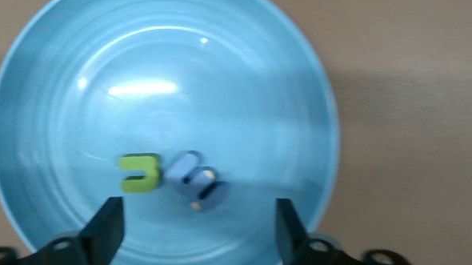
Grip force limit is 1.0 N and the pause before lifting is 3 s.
(1) Would the gripper still be short of the blue letter at (198, 182) after advancing 1.2cm in the direction it points? Answer yes or no.
Solution: yes
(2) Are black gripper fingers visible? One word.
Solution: Yes
(3) Which horizontal and vertical shift centers the end effector on the green letter at (140, 174)?
Solution: left by 3.9cm, up by 1.5cm
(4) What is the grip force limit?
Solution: 1.0 N
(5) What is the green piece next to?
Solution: The green piece is next to a blue piece.
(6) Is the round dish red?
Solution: No, the round dish is blue.
(7) Is the blue plate at (161, 51) on the left or right of the gripper as seen in the photo?
Solution: left
